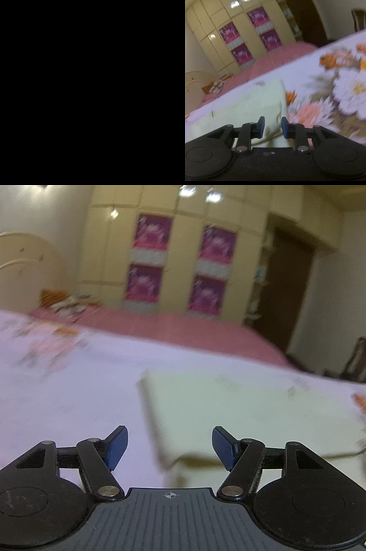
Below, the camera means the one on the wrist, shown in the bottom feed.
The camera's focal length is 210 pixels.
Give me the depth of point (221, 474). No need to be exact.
18 centimeters

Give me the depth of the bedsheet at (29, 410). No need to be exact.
19 centimeters

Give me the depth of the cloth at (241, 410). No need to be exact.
28 centimeters

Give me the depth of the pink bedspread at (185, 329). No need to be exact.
157 centimeters

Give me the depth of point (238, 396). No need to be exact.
32 centimeters

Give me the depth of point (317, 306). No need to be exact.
280 centimeters

